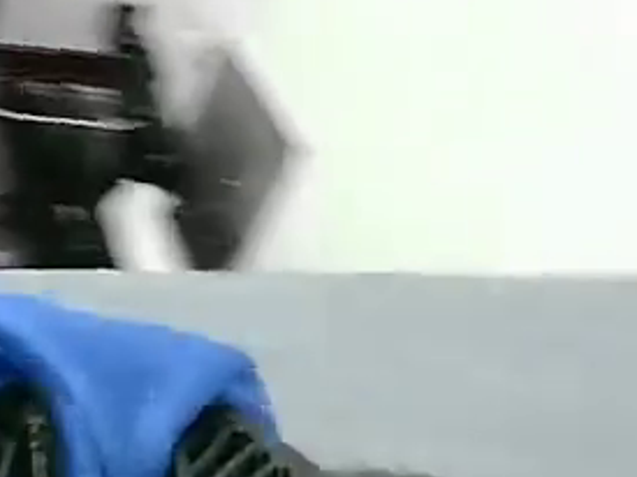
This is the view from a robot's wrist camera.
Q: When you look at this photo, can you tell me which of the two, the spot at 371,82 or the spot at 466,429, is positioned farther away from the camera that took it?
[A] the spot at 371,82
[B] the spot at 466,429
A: A
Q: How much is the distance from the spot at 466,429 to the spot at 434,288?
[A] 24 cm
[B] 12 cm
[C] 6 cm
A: B
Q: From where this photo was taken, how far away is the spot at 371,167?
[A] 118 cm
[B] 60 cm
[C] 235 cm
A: A
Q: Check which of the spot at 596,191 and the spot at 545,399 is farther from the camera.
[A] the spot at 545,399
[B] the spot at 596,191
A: B
